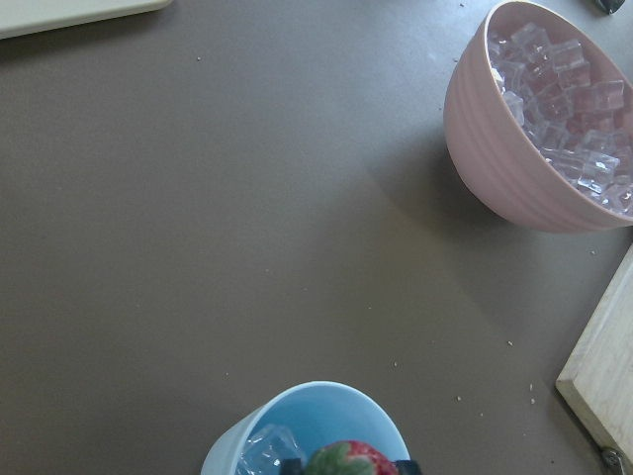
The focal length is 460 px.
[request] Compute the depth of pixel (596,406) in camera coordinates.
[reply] ~0.348 m.
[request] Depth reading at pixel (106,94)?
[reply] ~0.279 m.
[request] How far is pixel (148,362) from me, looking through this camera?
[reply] ~0.232 m.
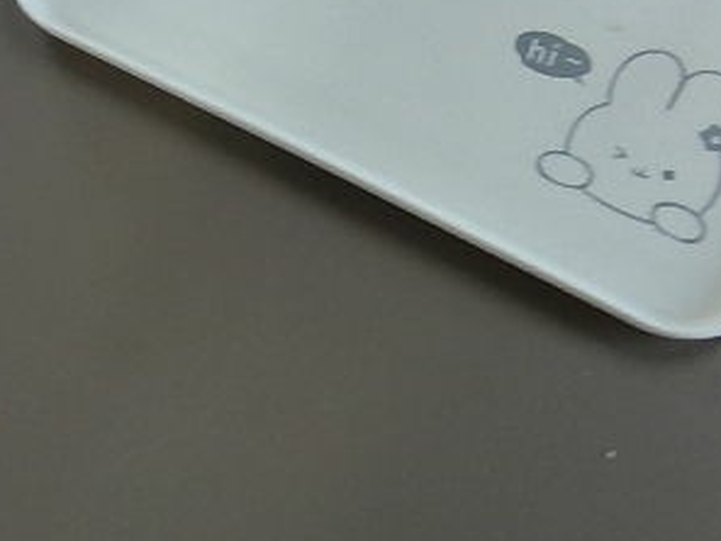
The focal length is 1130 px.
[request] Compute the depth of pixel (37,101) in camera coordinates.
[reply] ~0.419 m.
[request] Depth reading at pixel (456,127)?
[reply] ~0.401 m.
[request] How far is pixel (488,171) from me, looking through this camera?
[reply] ~0.394 m.
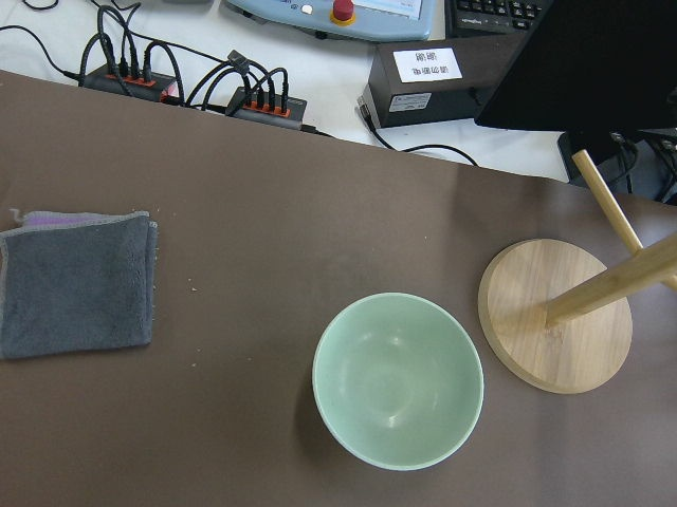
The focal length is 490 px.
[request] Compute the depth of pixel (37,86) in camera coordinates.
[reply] ~0.501 m.
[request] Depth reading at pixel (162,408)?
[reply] ~0.402 m.
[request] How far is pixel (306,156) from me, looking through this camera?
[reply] ~0.506 m.
